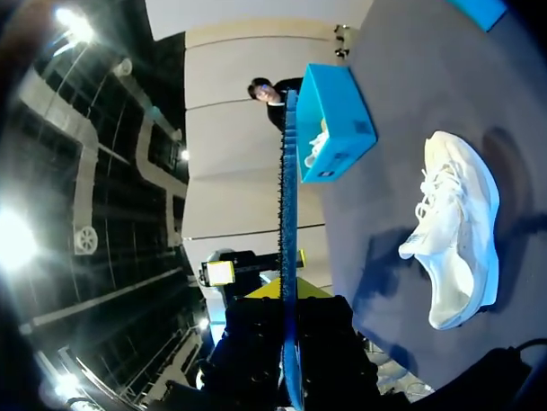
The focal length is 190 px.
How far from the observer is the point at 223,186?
1929 mm

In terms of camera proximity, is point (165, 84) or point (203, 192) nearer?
point (203, 192)

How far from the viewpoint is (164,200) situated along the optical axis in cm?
503.1

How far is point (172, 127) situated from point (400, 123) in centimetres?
606.5

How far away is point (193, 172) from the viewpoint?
1991 millimetres

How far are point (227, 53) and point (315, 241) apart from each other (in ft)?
7.51

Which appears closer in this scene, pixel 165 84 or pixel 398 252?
pixel 398 252

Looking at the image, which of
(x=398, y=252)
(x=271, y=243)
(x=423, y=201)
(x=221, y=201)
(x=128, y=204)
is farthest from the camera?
(x=128, y=204)

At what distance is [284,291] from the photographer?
8.2 centimetres

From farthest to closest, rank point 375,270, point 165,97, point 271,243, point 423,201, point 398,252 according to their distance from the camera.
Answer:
point 165,97
point 271,243
point 375,270
point 398,252
point 423,201

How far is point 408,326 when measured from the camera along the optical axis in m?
0.31

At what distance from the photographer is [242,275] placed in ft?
0.89

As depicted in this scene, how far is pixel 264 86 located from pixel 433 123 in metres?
1.48

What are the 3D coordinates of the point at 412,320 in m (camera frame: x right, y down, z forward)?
(0.324, 0.276, 0.295)

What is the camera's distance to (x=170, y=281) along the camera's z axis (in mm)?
4922

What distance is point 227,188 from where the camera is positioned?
6.292 ft

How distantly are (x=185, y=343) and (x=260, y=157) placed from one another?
22.137ft

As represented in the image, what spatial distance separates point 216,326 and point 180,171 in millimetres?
5065

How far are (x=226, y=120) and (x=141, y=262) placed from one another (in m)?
4.37

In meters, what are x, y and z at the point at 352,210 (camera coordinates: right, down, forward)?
(0.280, 0.019, 0.632)

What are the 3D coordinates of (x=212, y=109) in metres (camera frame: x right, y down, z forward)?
(-0.695, -1.059, 1.833)

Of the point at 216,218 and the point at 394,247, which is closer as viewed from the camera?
the point at 394,247

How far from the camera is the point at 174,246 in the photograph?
5.33m
